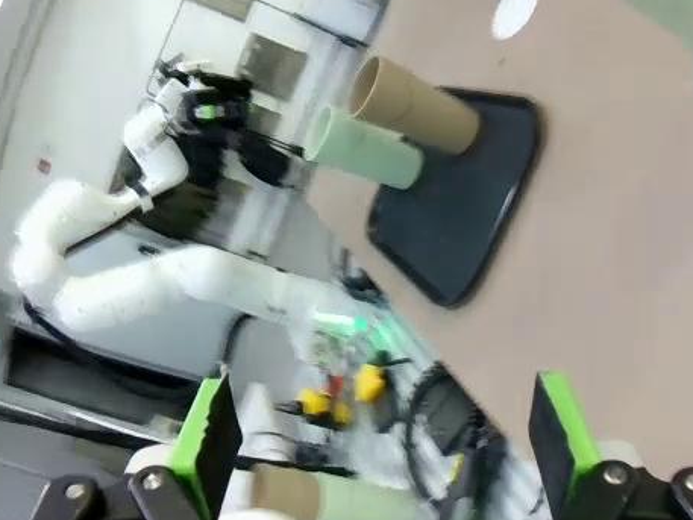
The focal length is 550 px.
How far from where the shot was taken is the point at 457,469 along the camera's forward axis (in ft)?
2.234

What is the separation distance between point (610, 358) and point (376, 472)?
618 mm

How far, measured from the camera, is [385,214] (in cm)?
86.0

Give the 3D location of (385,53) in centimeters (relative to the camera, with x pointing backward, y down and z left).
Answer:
(-109.1, -43.0, -8.0)

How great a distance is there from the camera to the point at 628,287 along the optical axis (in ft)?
1.340

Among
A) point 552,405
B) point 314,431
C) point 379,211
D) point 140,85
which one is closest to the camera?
point 552,405

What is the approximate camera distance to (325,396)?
108.3 cm

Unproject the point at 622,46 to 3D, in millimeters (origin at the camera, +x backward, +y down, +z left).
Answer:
(-475, -214, -277)

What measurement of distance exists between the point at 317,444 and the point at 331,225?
44.6 centimetres

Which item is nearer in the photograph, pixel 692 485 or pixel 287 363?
pixel 692 485

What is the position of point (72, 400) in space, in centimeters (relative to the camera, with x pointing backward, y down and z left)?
(-490.1, 141.8, 273.8)

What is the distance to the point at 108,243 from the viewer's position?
4.112 m

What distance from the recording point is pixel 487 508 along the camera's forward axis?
65.4 cm

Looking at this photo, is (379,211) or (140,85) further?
(140,85)

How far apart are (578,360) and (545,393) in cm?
35.1

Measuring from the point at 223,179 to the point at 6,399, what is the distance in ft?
7.913

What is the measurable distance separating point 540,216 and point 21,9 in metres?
4.008

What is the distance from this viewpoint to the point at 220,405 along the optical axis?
0.437ft

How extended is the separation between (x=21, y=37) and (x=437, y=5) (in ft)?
12.390

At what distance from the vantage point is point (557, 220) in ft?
1.670

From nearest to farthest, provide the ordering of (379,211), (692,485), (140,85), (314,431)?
1. (692,485)
2. (379,211)
3. (314,431)
4. (140,85)

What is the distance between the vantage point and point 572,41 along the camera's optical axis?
21.74 inches

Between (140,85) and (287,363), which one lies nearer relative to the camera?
(287,363)
